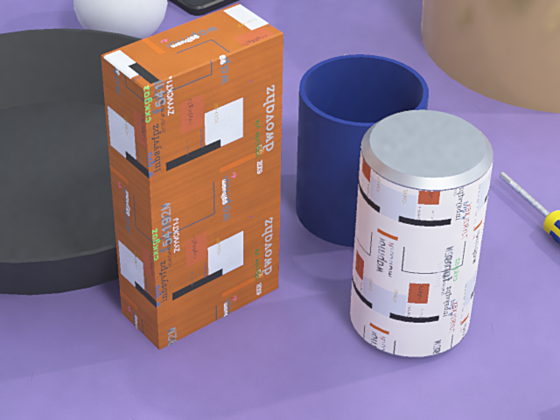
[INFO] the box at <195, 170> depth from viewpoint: 0.66 metres.
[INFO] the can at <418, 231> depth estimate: 0.65 metres.
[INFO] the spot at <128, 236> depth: 0.69 metres.
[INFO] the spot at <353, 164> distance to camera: 0.75 metres.
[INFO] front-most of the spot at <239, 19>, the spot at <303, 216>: The spot at <239, 19>.
